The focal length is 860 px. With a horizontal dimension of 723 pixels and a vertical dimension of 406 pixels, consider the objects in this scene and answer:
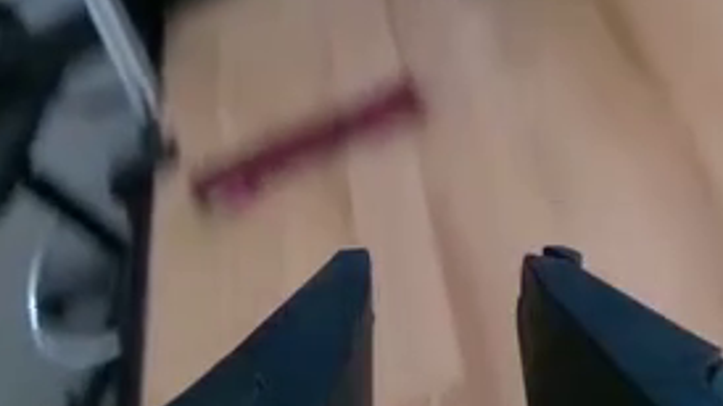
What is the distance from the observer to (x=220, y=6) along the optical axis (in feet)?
2.254

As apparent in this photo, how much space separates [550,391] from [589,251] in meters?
0.323

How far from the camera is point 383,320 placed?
44.1cm

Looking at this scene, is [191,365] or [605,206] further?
[191,365]

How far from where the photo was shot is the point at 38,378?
72.27 inches

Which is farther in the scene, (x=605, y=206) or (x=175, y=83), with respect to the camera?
(x=175, y=83)

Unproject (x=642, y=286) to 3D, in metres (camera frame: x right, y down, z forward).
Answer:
(0.126, 0.037, 0.383)

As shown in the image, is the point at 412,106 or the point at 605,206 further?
the point at 412,106

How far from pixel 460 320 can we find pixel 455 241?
0.150 feet

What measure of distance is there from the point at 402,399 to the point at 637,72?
0.683 feet

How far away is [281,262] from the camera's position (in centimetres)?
49.8

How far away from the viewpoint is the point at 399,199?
480 mm

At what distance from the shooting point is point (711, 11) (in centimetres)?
44.3

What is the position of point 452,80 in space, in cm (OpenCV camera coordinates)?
(5.5, -7.4, 50.9)

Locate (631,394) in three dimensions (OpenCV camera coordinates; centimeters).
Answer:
(2.2, 1.6, 7.2)

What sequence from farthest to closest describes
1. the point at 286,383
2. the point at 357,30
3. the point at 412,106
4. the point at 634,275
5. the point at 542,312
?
1. the point at 357,30
2. the point at 412,106
3. the point at 634,275
4. the point at 542,312
5. the point at 286,383

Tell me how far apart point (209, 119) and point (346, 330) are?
541 mm

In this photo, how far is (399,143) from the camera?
504 mm

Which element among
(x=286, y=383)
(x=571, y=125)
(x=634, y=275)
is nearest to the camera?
(x=286, y=383)

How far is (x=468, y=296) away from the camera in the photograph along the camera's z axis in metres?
0.424

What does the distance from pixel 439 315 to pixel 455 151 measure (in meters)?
0.100

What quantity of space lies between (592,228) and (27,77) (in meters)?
0.565

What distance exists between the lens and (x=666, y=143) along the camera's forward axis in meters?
0.415
